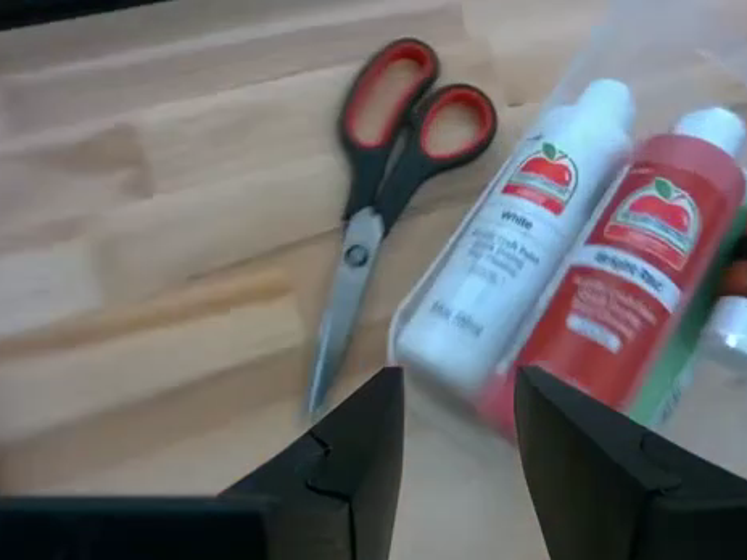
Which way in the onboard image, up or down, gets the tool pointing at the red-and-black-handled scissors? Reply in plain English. Nudge it up.
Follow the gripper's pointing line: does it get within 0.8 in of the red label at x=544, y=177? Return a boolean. false
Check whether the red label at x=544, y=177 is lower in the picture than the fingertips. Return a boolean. False.
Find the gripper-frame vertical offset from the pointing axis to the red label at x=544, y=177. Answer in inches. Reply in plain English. Shift 1.1 in up.
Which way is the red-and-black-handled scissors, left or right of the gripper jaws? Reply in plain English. left
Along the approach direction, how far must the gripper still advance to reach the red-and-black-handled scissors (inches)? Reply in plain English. 6.5 in forward.
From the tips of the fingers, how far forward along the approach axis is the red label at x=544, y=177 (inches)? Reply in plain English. 4.4 in from the fingertips.
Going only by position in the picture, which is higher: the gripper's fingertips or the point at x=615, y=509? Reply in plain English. The gripper's fingertips are higher in the picture.
